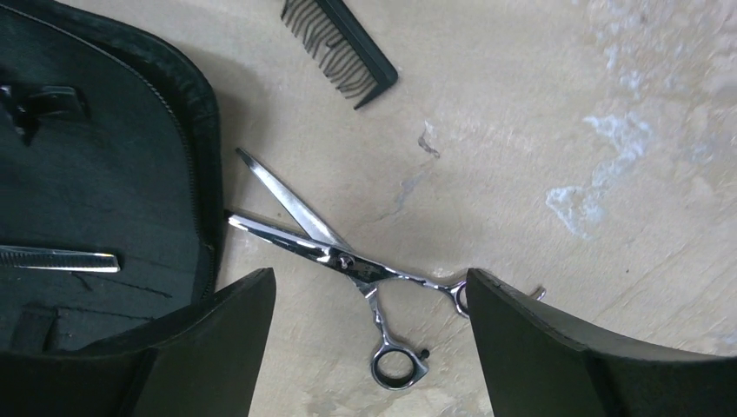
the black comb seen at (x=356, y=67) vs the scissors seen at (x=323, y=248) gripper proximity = scissors
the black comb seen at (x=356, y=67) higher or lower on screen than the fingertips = higher
